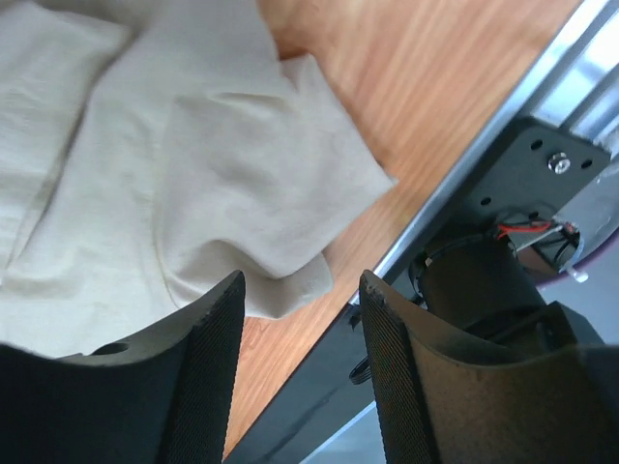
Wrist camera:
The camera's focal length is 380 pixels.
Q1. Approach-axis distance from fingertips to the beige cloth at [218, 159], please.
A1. 0.067 m.

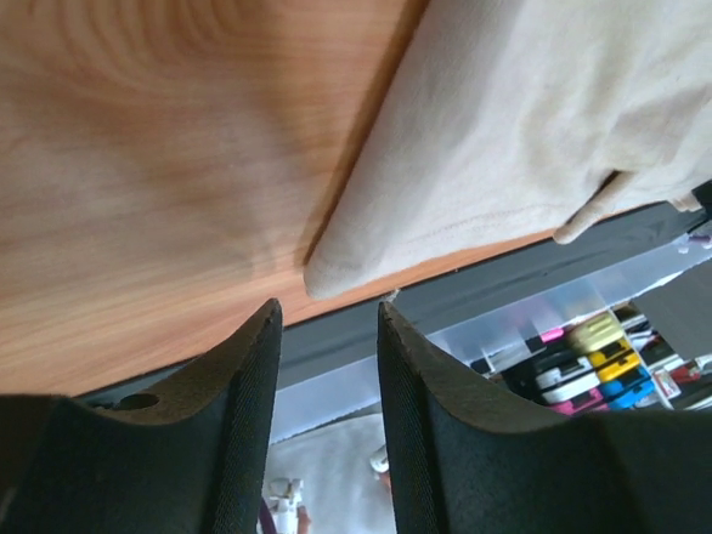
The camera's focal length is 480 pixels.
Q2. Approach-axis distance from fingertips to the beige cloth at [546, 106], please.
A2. 0.029 m.

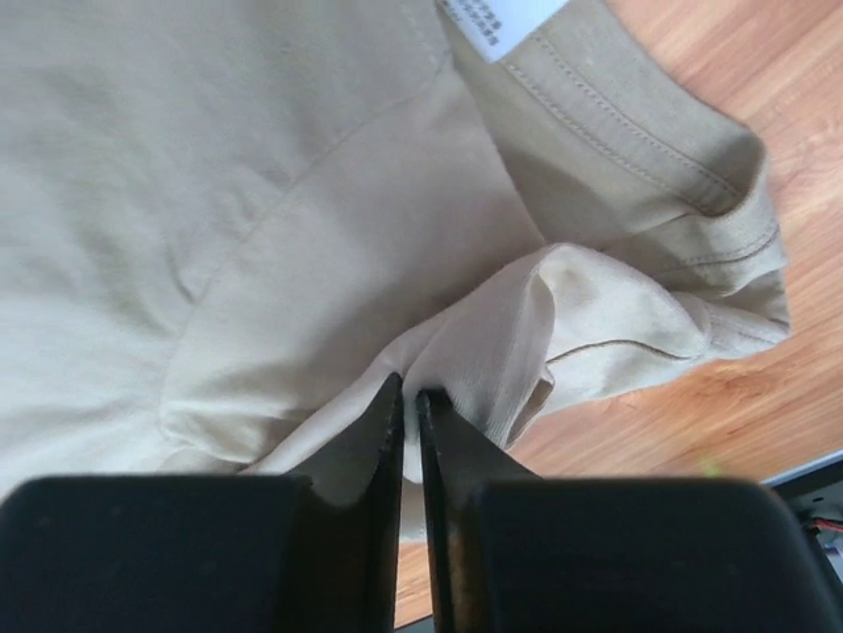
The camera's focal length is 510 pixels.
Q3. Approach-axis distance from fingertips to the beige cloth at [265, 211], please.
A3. 0.039 m.

